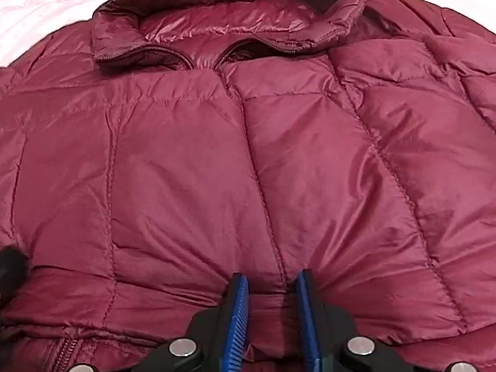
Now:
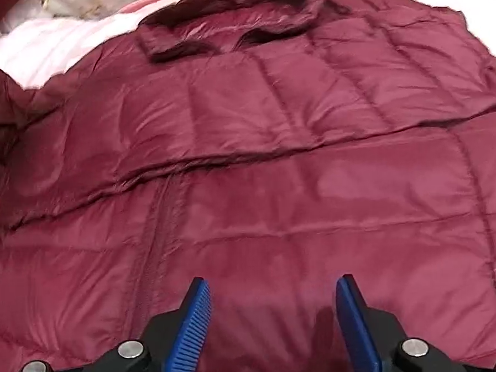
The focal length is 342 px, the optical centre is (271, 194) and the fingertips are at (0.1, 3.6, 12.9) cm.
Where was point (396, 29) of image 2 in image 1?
[477, 75]
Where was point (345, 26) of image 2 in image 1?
[395, 53]
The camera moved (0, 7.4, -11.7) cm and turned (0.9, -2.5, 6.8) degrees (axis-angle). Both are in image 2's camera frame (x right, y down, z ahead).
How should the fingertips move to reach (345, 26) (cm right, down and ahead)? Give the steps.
Same point in image 1: (395, 53)
Lens distortion: noticeable, but triangulation still works here
Without the rotation = (395, 53) rotated by (-0.9, 2.5, -6.8) degrees = (394, 42)
Parallax in x = 394 - 345 = 49 px
Pixels from centre = 394 - 271 = 123 px
Depth = (focal length * move right - pixels from centre * move ahead) / parallax = (342 * 0 - 123 * (-11.7)) / 49 = (0 - (-1439.1)) / 49 = 1439.1 / 49 = 29.4 cm
Right of the camera ≈ 7.1 cm
Down from the camera ≈ -16.1 cm
From the fingertips = (right, down, depth) - fingertips = (7.1, -16.1, 29.4) - (0.1, 3.6, 12.9) = (7.0, -19.7, 16.5) cm
Between the fingers? no
